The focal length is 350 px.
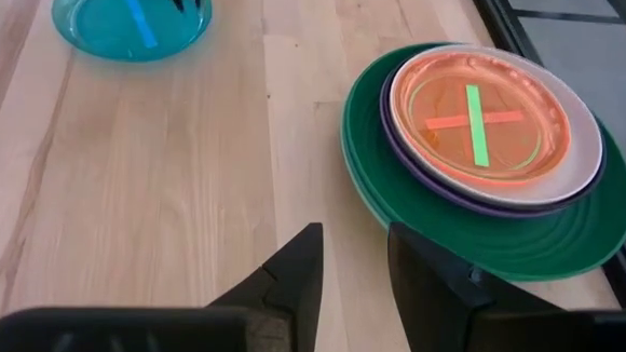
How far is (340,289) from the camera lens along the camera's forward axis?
0.920ft

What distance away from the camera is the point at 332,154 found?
34.1cm

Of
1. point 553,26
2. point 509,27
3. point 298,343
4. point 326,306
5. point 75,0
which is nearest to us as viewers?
point 298,343

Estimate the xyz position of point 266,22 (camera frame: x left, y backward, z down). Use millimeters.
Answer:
(57, -421, -186)

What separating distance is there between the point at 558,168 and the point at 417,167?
118 millimetres

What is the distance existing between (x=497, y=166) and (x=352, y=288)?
157 mm

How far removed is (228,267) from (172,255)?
4.5 cm

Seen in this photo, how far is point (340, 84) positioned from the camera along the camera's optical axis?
0.387 m

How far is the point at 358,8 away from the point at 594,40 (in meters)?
2.363

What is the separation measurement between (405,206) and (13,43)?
0.413m

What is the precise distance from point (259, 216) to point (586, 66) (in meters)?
2.359

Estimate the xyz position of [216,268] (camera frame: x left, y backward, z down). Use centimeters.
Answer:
(7.6, -27.5, 7.2)

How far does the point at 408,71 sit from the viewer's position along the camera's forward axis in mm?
331

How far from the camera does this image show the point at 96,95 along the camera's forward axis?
33.7 centimetres

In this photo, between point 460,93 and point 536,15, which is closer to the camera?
point 460,93

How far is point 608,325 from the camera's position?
34 millimetres

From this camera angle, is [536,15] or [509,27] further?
[536,15]

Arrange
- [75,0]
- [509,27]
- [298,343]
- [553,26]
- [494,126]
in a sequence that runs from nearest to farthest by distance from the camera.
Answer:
[298,343] < [494,126] < [75,0] < [509,27] < [553,26]

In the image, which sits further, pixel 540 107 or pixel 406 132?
pixel 540 107

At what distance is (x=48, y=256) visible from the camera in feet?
0.863

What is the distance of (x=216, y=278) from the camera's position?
27.2cm

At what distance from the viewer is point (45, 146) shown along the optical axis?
305 millimetres

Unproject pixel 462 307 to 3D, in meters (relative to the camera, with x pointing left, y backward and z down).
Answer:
(-0.026, -0.060, 0.023)
